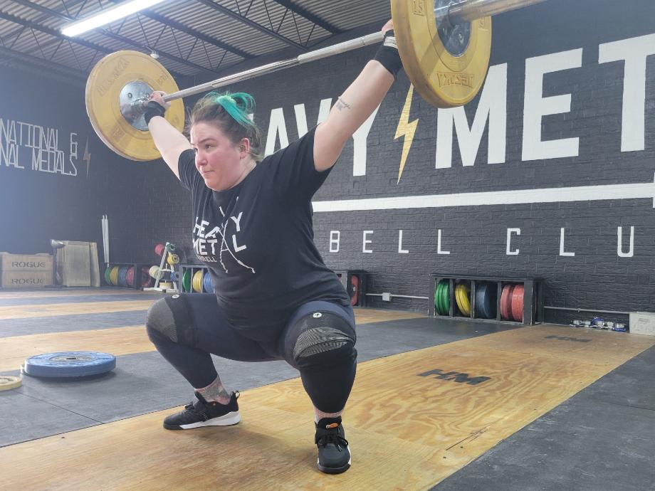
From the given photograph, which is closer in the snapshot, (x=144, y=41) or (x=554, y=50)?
(x=554, y=50)

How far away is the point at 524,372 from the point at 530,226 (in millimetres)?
2631

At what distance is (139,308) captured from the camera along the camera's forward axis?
5230 millimetres

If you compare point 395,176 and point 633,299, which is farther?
point 395,176

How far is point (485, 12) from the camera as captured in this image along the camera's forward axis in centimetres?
169

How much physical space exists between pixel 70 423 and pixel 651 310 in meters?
4.36

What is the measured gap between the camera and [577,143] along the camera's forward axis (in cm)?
471

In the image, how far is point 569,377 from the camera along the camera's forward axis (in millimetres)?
2506

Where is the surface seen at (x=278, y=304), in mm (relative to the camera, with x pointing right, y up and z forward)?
(-131, -156, 1406)

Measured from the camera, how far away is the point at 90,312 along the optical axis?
4758mm

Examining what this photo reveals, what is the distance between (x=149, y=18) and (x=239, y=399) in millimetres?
5787

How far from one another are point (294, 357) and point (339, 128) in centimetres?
57

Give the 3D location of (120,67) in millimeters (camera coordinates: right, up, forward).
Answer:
(-1049, 901, 2684)

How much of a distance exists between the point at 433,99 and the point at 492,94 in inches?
153

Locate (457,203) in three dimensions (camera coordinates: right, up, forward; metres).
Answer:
(1.33, 0.43, 5.41)

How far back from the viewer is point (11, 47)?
7430 millimetres

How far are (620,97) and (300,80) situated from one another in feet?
12.1

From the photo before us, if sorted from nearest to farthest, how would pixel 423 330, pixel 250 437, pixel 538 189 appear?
pixel 250 437
pixel 423 330
pixel 538 189

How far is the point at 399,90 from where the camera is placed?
589cm

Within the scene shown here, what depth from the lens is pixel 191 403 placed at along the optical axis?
5.43ft

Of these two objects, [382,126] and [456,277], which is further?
[382,126]

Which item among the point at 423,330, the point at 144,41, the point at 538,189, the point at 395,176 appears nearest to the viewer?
the point at 423,330

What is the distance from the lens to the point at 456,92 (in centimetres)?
176
